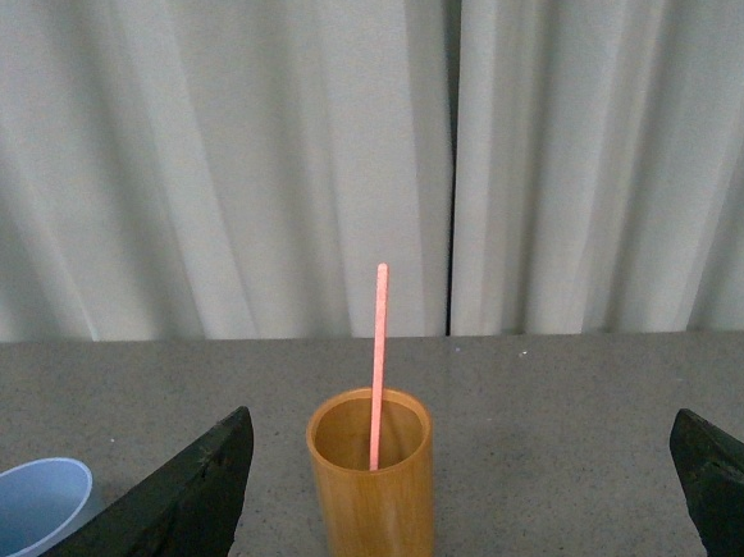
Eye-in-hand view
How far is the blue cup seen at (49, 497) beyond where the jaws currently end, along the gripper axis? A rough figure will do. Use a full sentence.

For the fingertips to be even with the blue cup seen at (49, 497), the arm must advance 6 inches.

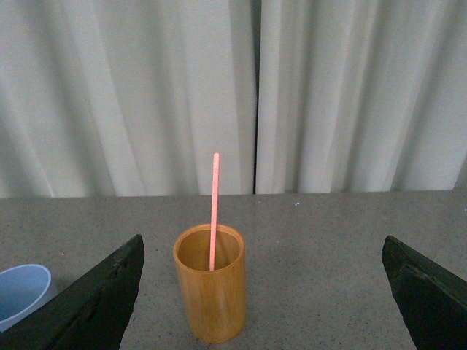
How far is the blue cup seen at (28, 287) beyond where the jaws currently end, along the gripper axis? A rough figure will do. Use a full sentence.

For the fingertips to be even with the blue cup seen at (28, 287), the arm must advance 6 inches.

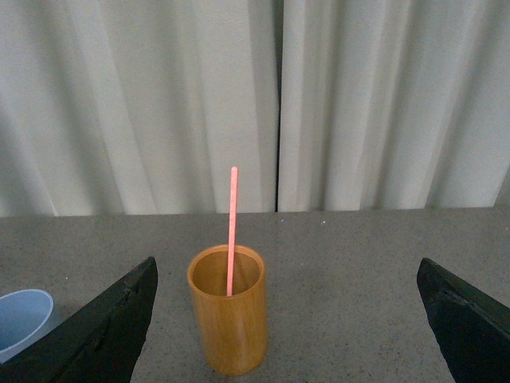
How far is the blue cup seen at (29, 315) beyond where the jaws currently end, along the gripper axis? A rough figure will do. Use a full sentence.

For the fingertips to be even with the blue cup seen at (29, 315), the arm must advance 6 inches.

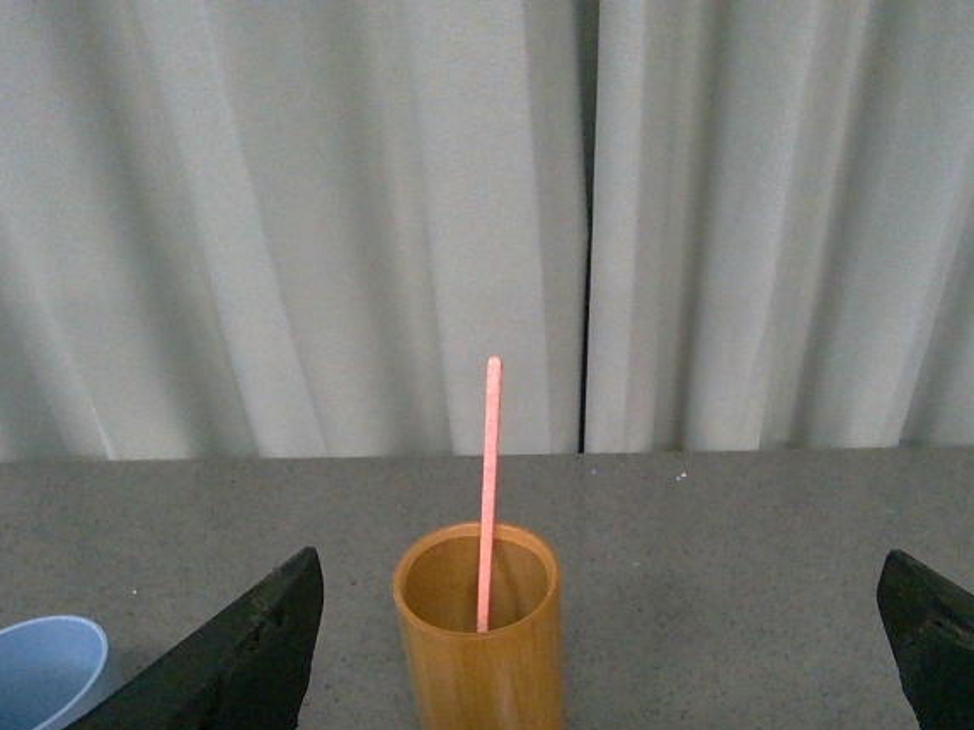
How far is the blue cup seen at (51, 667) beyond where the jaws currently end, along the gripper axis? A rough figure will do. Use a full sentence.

For the fingertips to be even with the blue cup seen at (51, 667), the arm must advance 6 inches.

